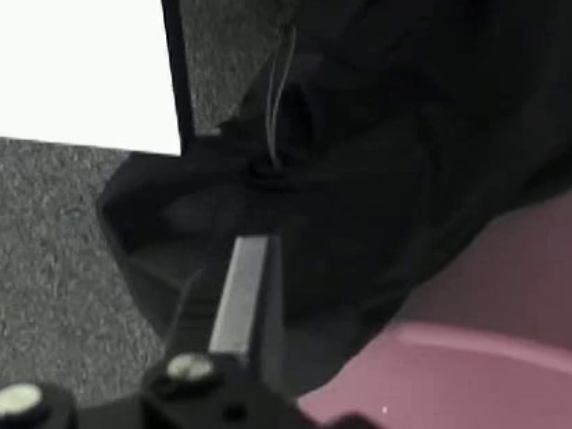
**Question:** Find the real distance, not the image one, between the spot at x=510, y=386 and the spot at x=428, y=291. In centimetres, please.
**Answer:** They're about 28.4 centimetres apart.

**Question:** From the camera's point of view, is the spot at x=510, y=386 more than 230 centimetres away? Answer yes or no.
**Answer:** no

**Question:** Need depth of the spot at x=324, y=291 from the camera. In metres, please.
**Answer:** I'd estimate 0.727 metres.

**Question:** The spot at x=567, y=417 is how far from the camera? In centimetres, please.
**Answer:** Roughly 104.6 centimetres from the viewpoint.

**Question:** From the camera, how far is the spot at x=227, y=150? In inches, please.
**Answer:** About 28.5 inches.

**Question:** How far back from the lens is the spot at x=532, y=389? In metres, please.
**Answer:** Roughly 1.040 metres.

